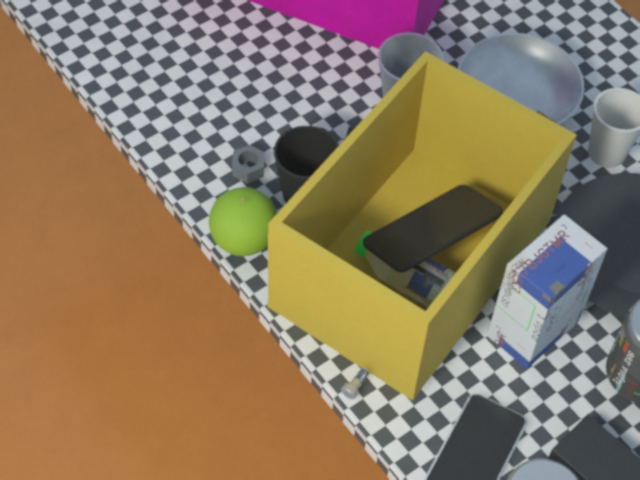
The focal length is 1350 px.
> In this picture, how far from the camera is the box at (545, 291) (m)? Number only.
1.40
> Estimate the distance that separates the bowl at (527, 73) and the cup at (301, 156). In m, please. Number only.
0.34
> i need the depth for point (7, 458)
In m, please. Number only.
2.13
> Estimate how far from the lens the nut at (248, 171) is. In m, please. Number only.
1.63
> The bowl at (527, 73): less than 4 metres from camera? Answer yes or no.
Yes
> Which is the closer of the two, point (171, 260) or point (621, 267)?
point (621, 267)
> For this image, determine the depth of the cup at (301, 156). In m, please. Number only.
1.63
